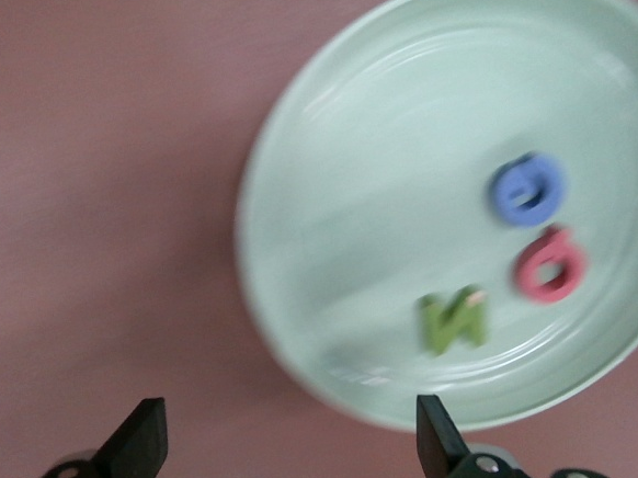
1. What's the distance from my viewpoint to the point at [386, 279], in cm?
Roughly 20.3 cm.
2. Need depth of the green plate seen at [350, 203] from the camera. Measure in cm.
Close to 19.1 cm.
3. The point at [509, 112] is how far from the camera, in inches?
About 7.2 in from the camera.
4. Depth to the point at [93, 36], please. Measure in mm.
The point at [93, 36] sits about 166 mm away.
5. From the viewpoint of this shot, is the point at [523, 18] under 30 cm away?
Yep.
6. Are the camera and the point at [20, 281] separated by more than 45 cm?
Nope.
